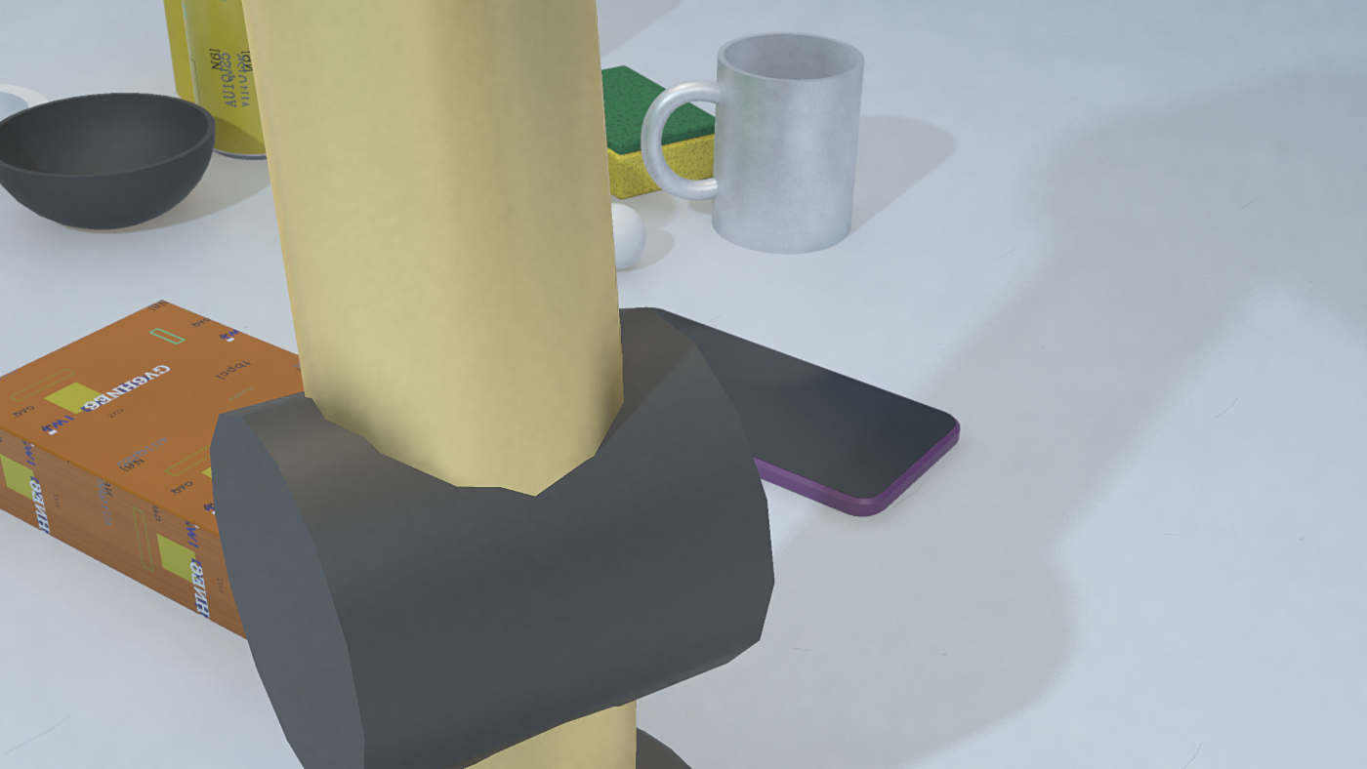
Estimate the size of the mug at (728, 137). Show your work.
Physical size ≈ 10.1 cm
Endpoints: (642, 131), (856, 148)
Size in pixels = sqrt((856 - 642)^2 + (148 - 131)^2) = 215 px
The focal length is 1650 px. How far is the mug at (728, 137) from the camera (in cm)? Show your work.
Depth = focal length * physical size / size in pixels = 1650 * 10.1 / 215 = 77.5 cm
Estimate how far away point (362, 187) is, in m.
0.303
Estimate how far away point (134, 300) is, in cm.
73.5
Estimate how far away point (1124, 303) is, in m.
0.755
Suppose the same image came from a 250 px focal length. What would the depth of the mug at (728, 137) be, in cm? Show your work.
Depth = focal length * physical size / size in pixels = 250 * 10.1 / 215 = 11.7 cm
